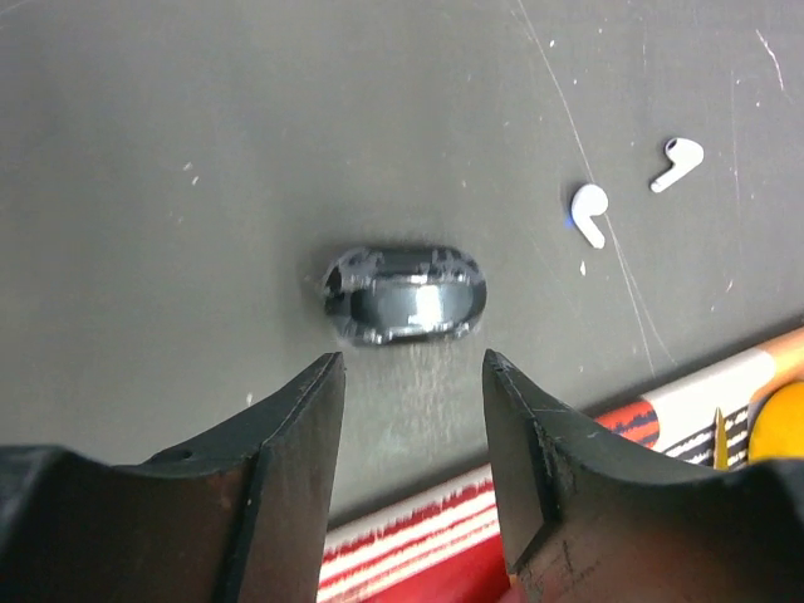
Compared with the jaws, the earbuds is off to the right.
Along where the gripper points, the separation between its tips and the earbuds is 4.1 inches.
